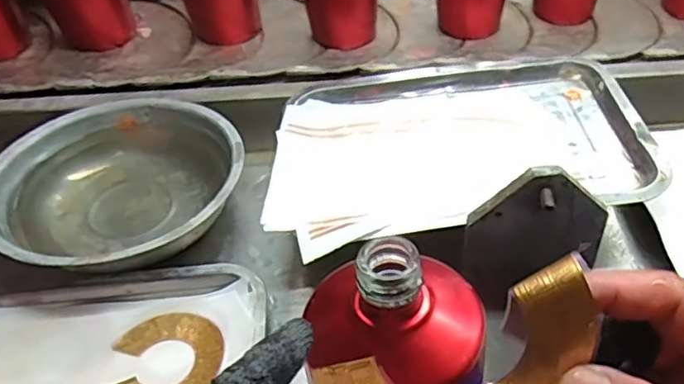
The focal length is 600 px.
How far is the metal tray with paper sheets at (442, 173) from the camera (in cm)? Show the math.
Endpoints: (261, 216), (659, 145)
Actual size ≈ 34.7 cm
Apparent size = sqrt((659 - 261)^2 + (216 - 145)^2) = 404 px
Distance from the camera = focal length * actual size / apparent size = 600 * 34.7 / 404 = 51.5 cm
